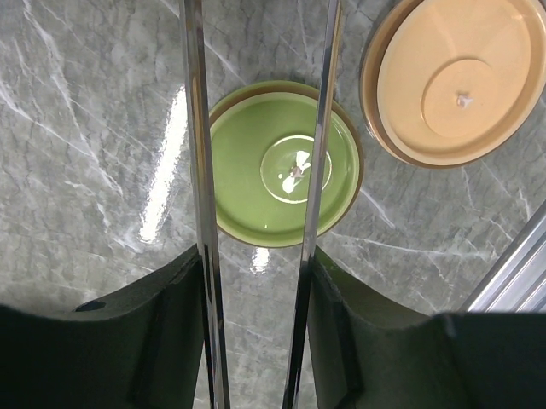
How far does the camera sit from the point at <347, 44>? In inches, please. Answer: 7.8 in, roughly.
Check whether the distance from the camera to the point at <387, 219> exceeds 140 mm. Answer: Yes
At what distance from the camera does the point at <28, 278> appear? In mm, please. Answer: 253 mm.
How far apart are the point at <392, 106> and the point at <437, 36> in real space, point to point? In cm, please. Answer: My estimate is 4.4 cm.
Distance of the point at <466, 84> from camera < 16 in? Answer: Yes
